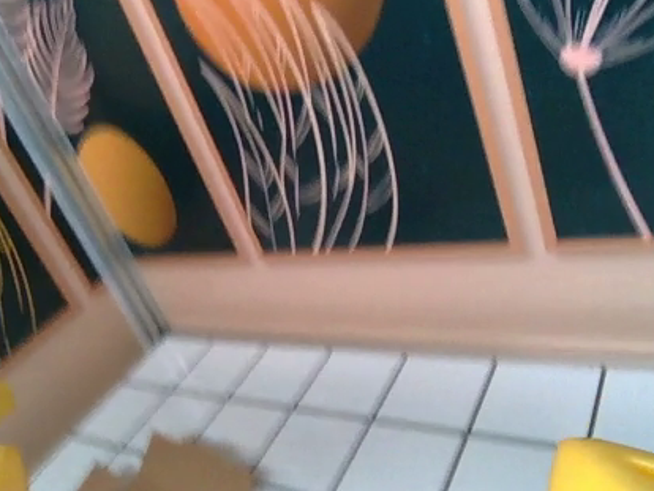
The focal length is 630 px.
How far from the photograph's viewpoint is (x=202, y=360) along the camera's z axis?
2.729ft

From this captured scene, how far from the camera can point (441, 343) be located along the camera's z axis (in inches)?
27.37

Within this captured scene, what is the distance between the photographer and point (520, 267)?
0.619 metres

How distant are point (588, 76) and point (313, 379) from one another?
420 millimetres

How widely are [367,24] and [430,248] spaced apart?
0.234m

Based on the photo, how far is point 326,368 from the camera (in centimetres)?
72.7

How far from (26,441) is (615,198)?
74.7cm

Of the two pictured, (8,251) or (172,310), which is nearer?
(8,251)

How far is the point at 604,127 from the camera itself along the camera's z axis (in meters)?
0.513

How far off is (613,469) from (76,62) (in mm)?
796

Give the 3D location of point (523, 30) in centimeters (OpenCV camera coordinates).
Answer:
(15.2, -16.7, 49.9)

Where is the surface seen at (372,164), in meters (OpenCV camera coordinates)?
(0.044, -0.081, 0.634)

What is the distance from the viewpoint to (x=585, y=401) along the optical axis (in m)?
0.563

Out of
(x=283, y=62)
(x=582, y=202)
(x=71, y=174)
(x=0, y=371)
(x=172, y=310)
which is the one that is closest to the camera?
(x=582, y=202)

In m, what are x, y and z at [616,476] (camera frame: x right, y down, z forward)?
(0.035, 0.028, 0.079)

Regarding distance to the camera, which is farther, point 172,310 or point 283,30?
point 172,310

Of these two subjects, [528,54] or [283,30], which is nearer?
[528,54]

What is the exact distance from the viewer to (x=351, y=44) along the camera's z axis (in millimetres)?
572

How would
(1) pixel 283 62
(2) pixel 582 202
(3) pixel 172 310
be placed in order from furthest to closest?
1. (3) pixel 172 310
2. (1) pixel 283 62
3. (2) pixel 582 202

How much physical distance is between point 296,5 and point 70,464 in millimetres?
585

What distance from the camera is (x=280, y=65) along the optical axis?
2.028 ft

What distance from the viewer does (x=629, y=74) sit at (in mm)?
483

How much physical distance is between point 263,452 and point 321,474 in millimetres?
81
